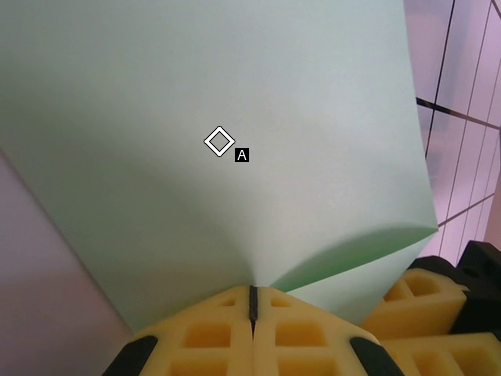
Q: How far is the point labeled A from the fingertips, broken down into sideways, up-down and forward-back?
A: 0.4in left, 1.8in up and 0.5in forward.
